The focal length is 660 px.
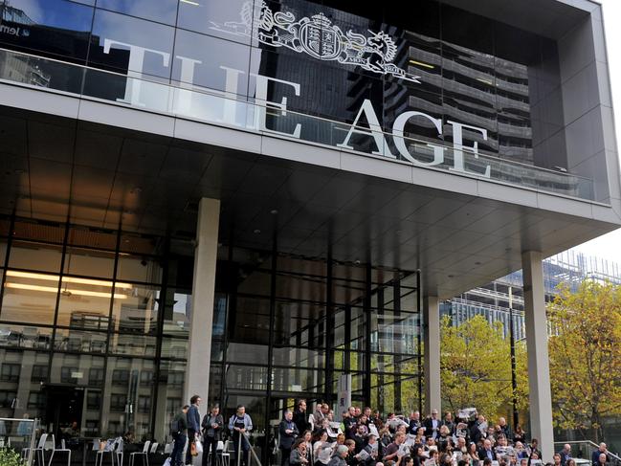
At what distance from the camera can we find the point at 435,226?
2056cm

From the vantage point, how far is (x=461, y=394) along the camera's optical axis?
38.8m

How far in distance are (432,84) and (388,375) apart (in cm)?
1048

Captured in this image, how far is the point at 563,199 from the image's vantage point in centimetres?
1927

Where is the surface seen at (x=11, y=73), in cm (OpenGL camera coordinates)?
(-650, 347, -1435)

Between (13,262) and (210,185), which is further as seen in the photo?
(13,262)

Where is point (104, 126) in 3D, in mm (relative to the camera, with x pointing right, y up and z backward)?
(-4614, 2382, -14828)

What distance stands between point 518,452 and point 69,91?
14.7 metres

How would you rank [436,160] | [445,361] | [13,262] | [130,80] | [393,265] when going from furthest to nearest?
[445,361] > [393,265] > [13,262] > [436,160] > [130,80]

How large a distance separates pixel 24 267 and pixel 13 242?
895mm

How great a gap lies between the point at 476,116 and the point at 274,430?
1220 centimetres

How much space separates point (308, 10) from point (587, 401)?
68.3 feet

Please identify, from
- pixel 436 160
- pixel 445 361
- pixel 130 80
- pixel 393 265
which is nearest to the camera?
pixel 130 80

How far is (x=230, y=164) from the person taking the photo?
16.6m

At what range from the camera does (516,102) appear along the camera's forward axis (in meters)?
22.4

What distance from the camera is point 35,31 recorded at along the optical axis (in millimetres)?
16250

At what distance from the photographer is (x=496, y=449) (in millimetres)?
17906

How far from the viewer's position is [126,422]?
68.0 ft

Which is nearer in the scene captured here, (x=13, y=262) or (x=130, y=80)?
(x=130, y=80)

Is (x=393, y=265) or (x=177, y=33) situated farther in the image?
(x=393, y=265)

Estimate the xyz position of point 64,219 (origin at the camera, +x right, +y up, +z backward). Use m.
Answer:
(-8.02, 0.44, -21.56)

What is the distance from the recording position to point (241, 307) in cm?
2297

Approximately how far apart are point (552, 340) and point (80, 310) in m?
21.4
